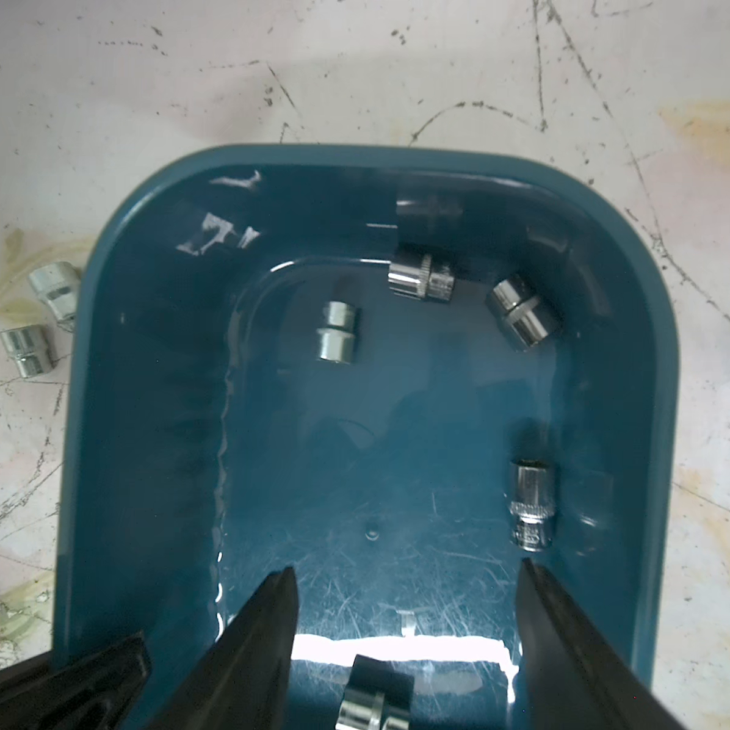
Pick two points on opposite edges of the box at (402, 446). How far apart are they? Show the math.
Real span ≈ 17.3 cm
Edges: (68, 427), (671, 463)
Span in the image = √((671 − 68)² + (463 − 427)²) = 604 px
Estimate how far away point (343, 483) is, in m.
0.184
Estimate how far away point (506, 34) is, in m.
0.155
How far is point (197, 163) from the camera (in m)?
0.116
